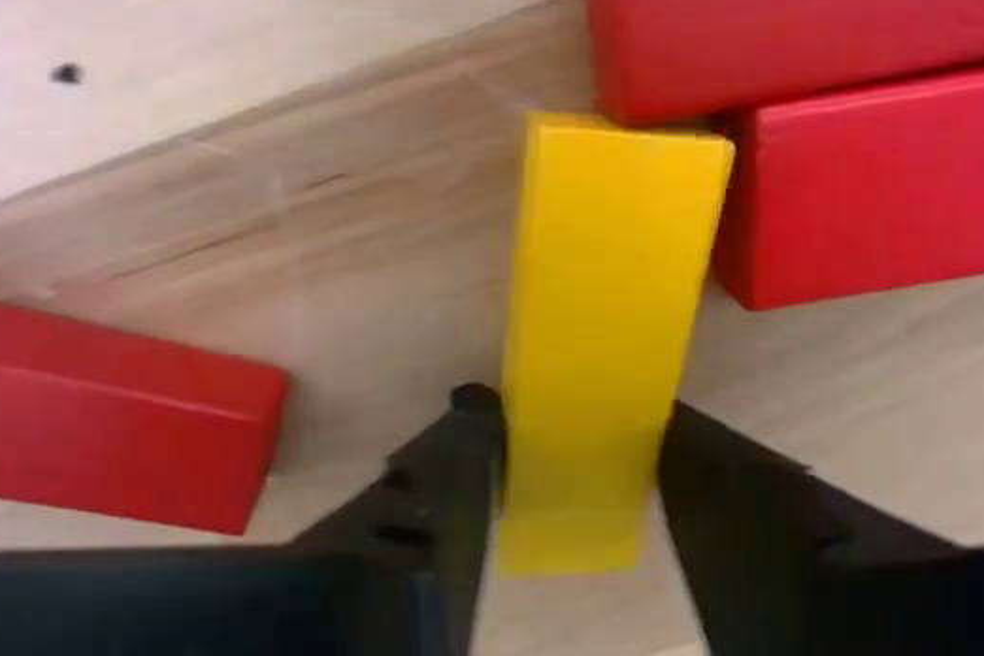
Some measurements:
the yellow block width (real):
2.3cm
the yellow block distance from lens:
7.8cm
